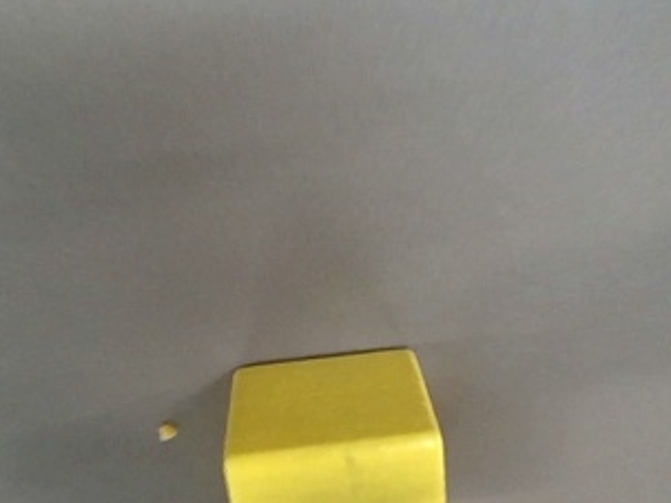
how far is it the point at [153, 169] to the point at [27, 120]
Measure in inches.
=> Somewhere around 1.3 inches.
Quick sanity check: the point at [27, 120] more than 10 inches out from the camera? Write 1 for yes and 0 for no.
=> 0
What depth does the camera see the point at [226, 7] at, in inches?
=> It's about 8.2 inches away.
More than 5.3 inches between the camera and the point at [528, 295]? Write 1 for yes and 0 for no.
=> 1
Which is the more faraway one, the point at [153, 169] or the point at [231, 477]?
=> The more distant is the point at [153, 169].
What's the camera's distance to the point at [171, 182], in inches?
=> Close to 8.7 inches.
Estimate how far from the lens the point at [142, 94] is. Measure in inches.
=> It's 8.4 inches away.
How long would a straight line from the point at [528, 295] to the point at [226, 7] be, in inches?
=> ~4.2 inches
